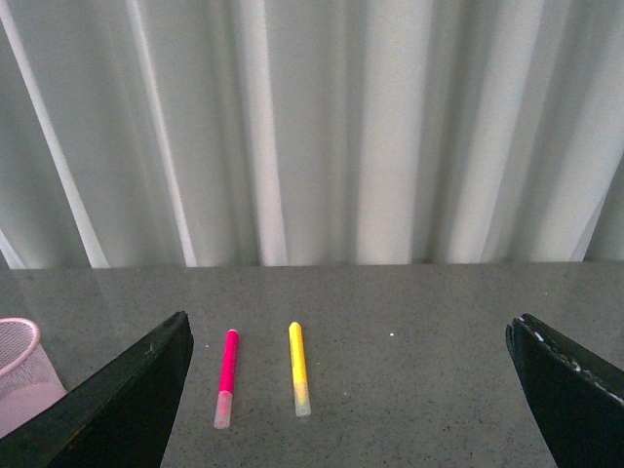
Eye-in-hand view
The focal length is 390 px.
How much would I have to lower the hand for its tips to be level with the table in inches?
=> 11.4
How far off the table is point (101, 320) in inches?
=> 0.0
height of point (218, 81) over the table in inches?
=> 11.4
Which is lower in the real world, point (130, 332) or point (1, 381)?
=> point (130, 332)
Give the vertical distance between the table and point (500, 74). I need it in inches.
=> 11.7
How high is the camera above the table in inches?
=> 14.1
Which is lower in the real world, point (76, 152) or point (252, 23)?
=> point (76, 152)
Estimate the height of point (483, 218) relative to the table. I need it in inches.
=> 3.3
